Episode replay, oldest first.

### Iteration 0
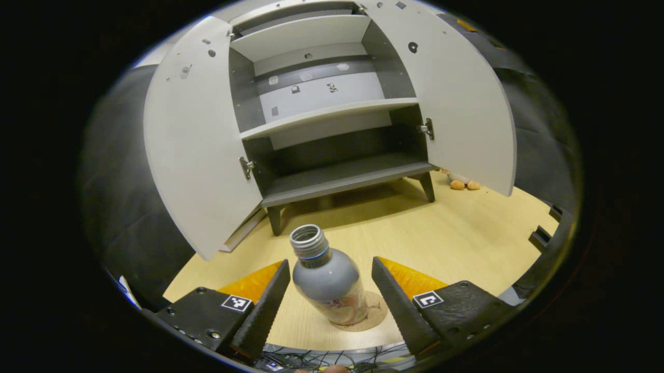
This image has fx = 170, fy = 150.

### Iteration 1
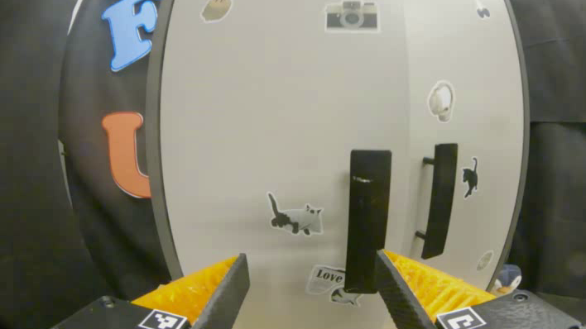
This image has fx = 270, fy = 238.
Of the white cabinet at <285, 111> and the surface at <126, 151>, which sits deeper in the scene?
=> surface at <126, 151>
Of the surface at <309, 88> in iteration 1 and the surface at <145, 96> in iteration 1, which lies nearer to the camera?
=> surface at <309, 88> in iteration 1
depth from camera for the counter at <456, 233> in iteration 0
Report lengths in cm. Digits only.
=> 25.5
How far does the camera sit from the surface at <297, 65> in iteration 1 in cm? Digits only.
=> 21.3
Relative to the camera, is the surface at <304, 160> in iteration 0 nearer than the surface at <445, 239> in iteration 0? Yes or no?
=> no
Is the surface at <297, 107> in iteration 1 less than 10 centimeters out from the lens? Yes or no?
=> no
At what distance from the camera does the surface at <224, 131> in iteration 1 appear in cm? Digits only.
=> 22.3
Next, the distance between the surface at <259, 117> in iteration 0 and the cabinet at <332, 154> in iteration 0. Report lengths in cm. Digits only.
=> 30.9
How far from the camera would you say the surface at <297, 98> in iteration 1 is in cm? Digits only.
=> 21.8
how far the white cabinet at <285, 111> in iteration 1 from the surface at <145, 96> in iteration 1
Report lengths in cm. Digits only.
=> 66.9
